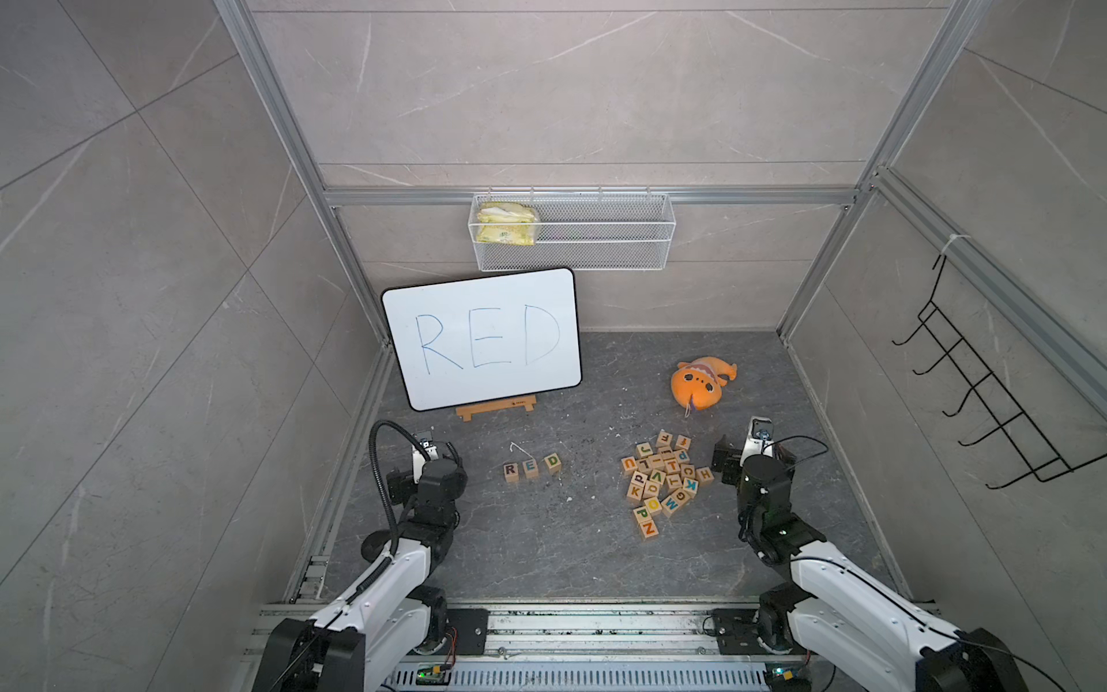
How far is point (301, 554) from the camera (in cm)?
89.1
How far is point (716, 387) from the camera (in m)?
1.020
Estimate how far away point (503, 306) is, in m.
0.942
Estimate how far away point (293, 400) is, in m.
0.872
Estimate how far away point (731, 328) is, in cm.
127.7
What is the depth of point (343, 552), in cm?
85.3
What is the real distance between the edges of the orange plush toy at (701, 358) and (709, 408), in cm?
13.2
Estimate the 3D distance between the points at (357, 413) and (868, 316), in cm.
127.0
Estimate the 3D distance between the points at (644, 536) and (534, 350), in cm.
46.7
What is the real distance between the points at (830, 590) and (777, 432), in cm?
53.2
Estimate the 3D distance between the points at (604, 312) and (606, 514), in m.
0.577
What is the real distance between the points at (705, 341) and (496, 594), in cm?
85.0
